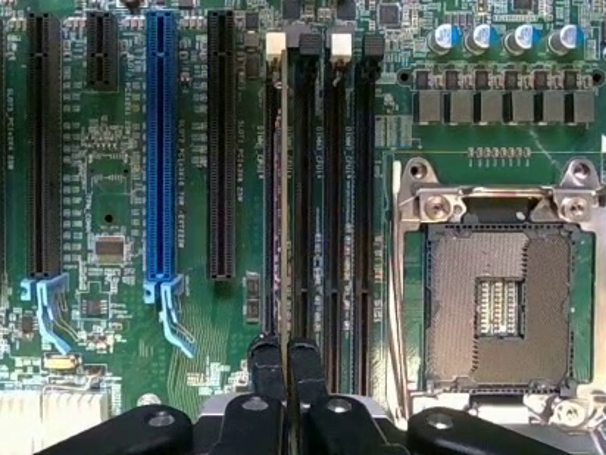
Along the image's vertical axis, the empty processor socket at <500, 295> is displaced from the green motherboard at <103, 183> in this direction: down.
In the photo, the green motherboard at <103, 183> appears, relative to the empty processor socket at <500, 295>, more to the left.
